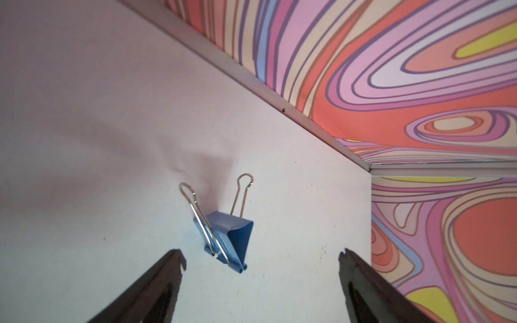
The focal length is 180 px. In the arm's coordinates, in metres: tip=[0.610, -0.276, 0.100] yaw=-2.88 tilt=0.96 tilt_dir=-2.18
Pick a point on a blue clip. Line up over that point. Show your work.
Blue clip: pixel (225, 230)
Going straight down, the gripper lands at: (185, 229)
Offset right in the image ≈ 0.006 m
Offset up in the image ≈ 0.007 m
Image right, in the arm's axes = (cos(yaw), sin(yaw)) = (cos(-2.88), sin(-2.88)) = (-0.966, -0.259)
Image up, in the arm's axes = (-sin(yaw), cos(yaw)) = (0.259, -0.966)
Move = offset right * image right + offset up * image up = 0.006 * (-0.966, -0.259) + 0.007 * (0.259, -0.966) = (-0.004, -0.008) m
Goal = tip + move = (0.610, -0.276) + (-0.004, -0.008) = (0.606, -0.284) m
Distance to move = sqrt((-0.004)^2 + (-0.008)^2) = 0.009 m
Already lined up (within 0.02 m)? 0.009 < 0.02, so yes
